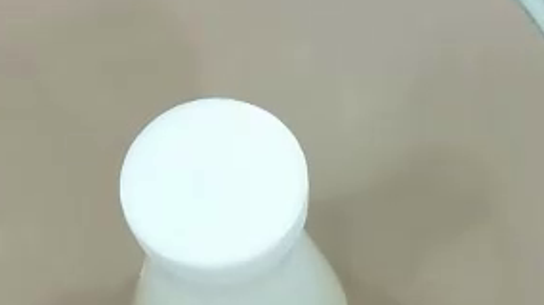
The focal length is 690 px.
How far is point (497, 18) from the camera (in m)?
0.41
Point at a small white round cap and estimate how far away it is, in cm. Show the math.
Position in the image: (212, 172)
Opposite edges: (121, 187), (308, 187)
Apparent span = 308 − 121 = 187 px
Physical span ≈ 4.9 cm
Distance = focal length × physical span / apparent span = 690 × 4.9 / 187 = 18.1 cm
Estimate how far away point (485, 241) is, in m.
0.34
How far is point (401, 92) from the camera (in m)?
0.39
